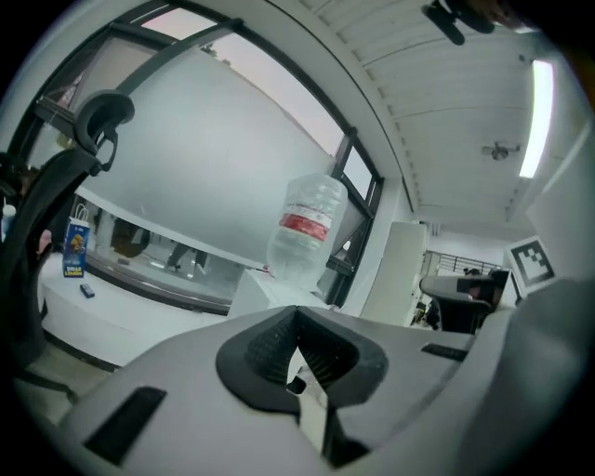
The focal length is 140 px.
Input: Before I do anything, I need to know how wide the bottle at [302, 238] is. Answer in inches. Roughly is fine.
Output: 8 inches
Input: Estimate the physical length of the bottle at [302, 238] from the picture. Answer in inches. Roughly is fine.
Output: 17 inches
Input: Compute the depth of the bottle at [302, 238] in camera coordinates. Answer in inches. Roughly is fine.
Output: 19 inches
